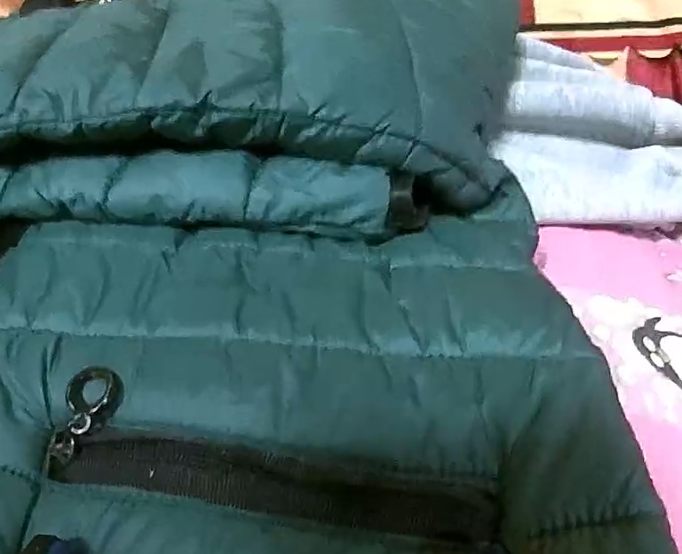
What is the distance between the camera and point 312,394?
0.127m

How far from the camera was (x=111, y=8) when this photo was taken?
25.9 centimetres

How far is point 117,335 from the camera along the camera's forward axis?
140 mm

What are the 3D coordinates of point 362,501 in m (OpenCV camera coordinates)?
(0.005, 0.046, 0.107)

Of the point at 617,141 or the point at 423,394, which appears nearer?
the point at 423,394

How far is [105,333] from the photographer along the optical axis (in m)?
0.140

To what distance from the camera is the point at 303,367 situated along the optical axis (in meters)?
0.134

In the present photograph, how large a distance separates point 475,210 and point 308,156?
68 mm

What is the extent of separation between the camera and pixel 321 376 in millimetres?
132

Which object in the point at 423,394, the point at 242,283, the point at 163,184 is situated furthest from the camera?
the point at 163,184

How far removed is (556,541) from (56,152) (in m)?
0.213

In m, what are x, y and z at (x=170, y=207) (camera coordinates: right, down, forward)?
(-0.058, -0.026, 0.184)

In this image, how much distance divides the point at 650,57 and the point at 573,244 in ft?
0.676

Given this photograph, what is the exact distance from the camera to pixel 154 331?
141mm

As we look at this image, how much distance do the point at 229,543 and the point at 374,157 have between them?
14.0 cm

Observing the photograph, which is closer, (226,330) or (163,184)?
(226,330)

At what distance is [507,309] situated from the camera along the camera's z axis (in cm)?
16.1

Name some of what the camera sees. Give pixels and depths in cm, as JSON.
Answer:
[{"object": "green puffer jacket", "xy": [228, 335], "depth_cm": 14.1}, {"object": "grey folded garment", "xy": [601, 148], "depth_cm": 30.2}]
